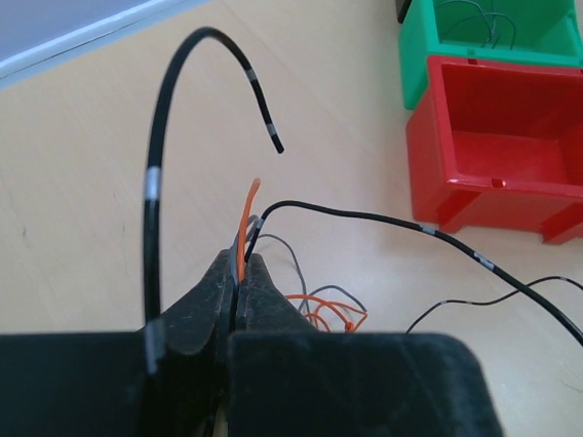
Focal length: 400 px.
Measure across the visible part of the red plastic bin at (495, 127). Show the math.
Physical span: about 12.7 cm
Edges: (490, 226), (505, 63)
Apparent span = sqrt((505 - 490)^2 + (226 - 63)^2) = 164 px
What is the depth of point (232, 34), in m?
0.423
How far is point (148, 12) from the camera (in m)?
0.440
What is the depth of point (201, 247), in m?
0.321
